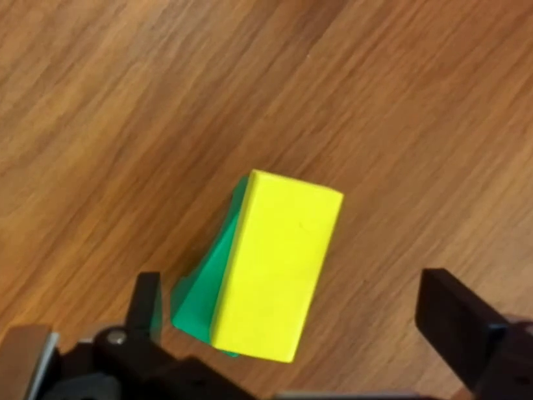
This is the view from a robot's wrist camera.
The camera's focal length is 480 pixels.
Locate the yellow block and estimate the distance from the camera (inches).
(276, 265), 6.3 in

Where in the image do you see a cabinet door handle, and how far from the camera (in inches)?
This image doesn't seem to have a cabinet door handle in it.

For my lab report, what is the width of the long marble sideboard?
I don't see the long marble sideboard anywhere in the frame.

